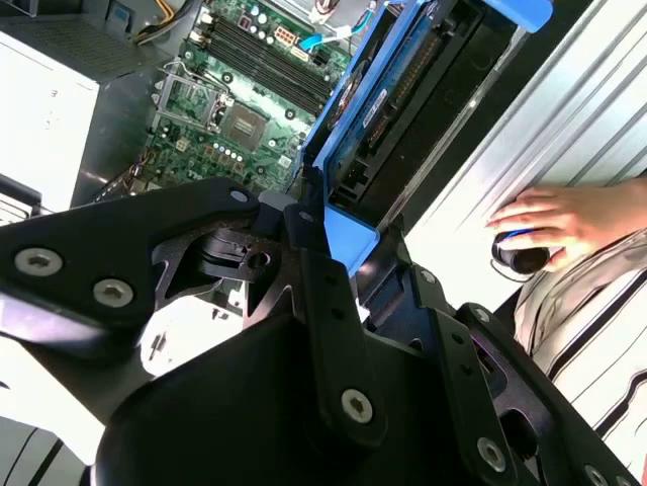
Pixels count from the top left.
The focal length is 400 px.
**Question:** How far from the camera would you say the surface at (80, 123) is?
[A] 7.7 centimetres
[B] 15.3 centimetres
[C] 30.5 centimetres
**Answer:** C

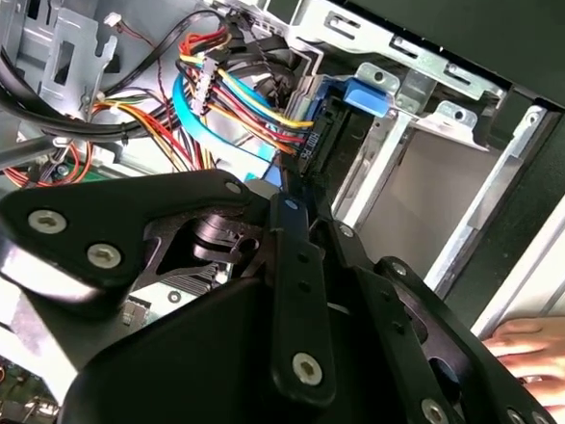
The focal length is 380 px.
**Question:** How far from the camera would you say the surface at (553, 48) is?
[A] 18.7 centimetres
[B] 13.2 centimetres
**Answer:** B

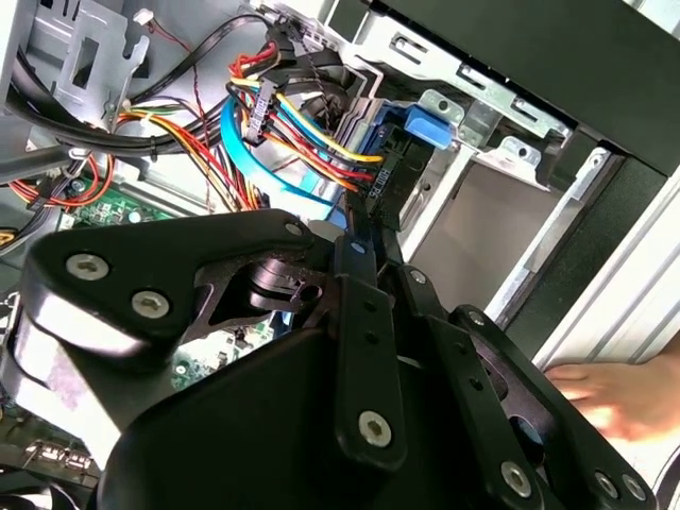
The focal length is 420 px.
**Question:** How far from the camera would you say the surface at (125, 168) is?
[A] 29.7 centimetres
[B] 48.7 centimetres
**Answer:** A

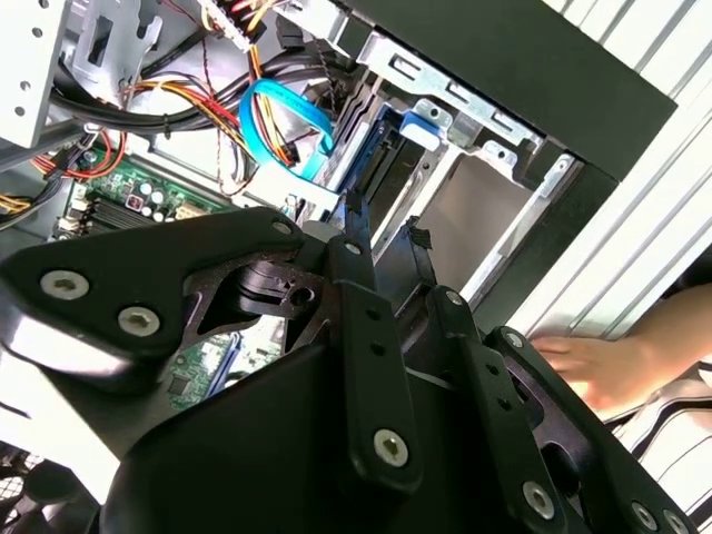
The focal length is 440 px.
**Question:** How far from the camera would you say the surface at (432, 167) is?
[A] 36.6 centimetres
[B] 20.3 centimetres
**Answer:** B

